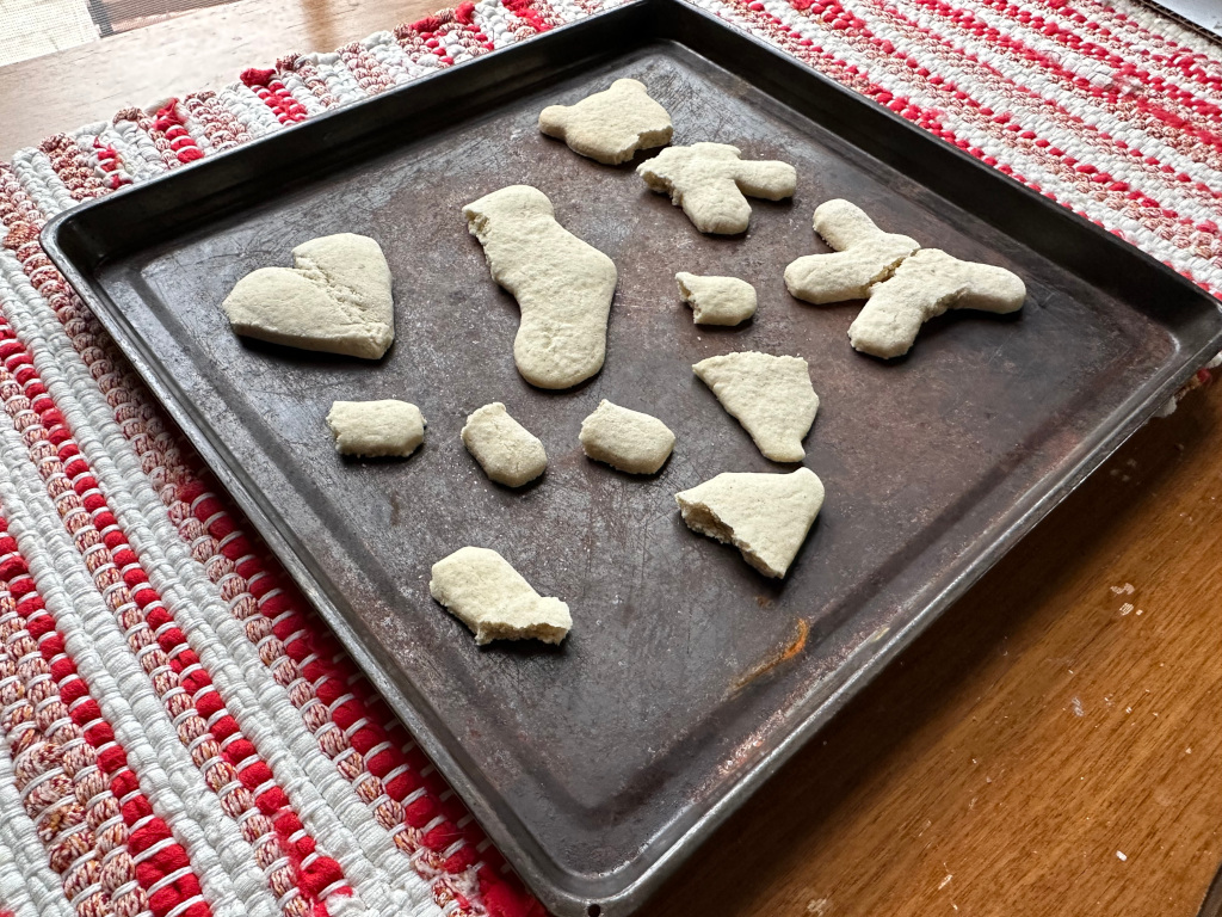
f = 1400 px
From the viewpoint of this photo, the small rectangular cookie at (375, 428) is 44.6 cm away.
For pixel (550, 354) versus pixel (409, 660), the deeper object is pixel (550, 354).
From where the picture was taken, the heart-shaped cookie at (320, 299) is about 47.7 cm away.
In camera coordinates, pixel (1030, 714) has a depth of 41.3 cm.
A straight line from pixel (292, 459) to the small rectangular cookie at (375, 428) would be 2.9 cm long.
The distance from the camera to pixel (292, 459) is 44.9 cm.
